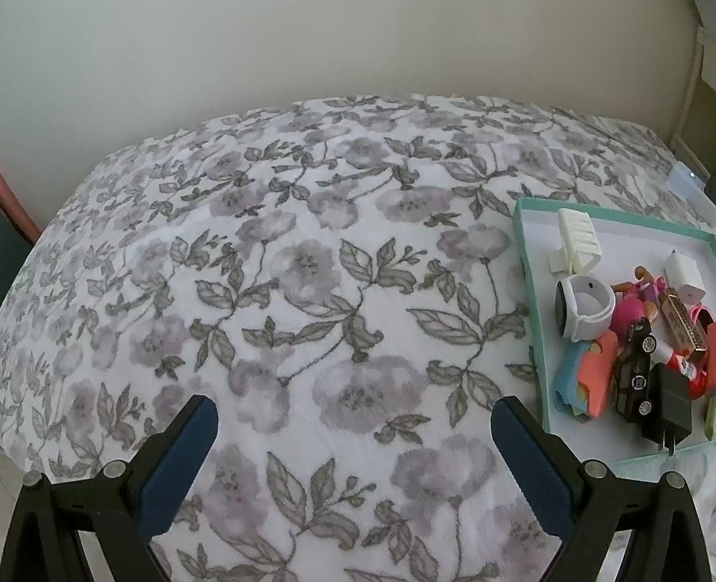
In the comparison between pixel (x=413, y=58) and pixel (x=69, y=270), the closer to the camera is pixel (x=69, y=270).
In camera coordinates, pixel (x=280, y=137) has a depth of 467 mm.
The nearer to the camera, of pixel (x=493, y=199) and pixel (x=524, y=257), is pixel (x=524, y=257).
